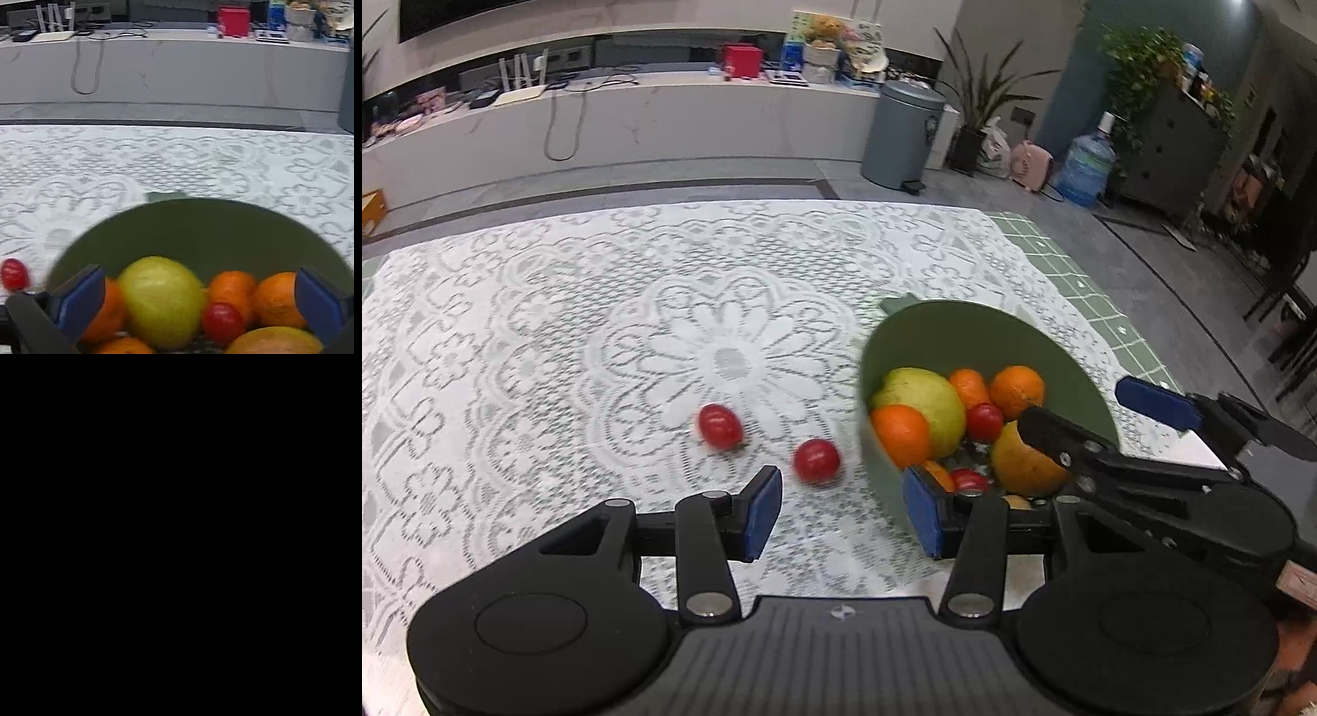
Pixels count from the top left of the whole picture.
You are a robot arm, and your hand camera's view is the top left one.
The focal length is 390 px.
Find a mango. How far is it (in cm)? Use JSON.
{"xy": [272, 349], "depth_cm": 20.9}
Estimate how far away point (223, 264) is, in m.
0.302
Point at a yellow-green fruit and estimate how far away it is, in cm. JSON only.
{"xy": [163, 306], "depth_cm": 24.6}
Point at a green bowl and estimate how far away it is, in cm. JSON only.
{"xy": [207, 207], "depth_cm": 29.8}
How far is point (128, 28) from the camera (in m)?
1.813
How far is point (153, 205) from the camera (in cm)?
29.2
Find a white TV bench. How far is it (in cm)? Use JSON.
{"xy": [130, 69], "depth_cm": 169.7}
